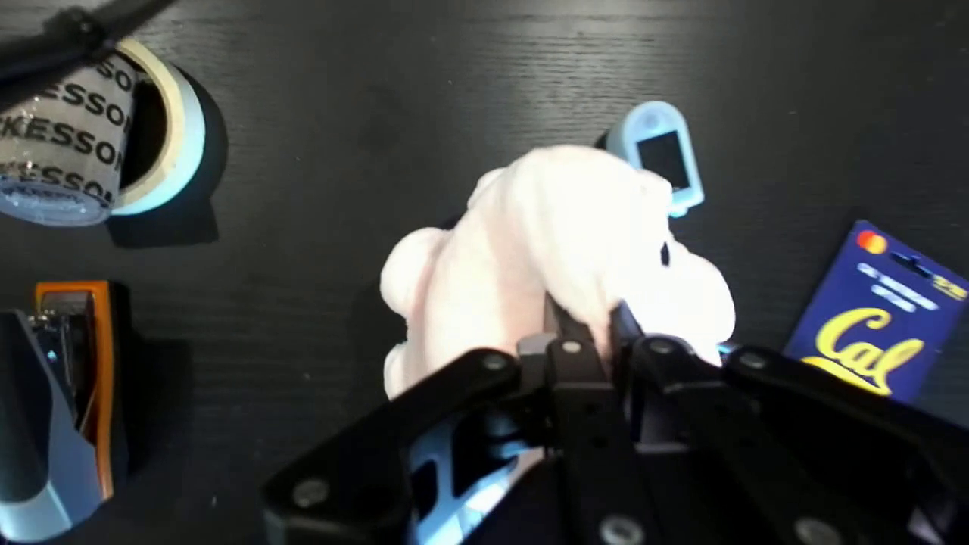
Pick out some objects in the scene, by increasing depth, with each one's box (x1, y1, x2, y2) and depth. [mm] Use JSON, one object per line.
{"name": "gray printed tape roll", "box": [0, 55, 136, 226], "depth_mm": 239}
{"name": "orange and gray stapler", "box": [0, 282, 127, 543], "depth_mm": 260}
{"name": "masking tape roll", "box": [112, 39, 205, 216], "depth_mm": 284}
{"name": "blue pulse oximeter", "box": [606, 101, 704, 217], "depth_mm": 294}
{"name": "blue Cal card", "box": [784, 221, 969, 402], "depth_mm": 351}

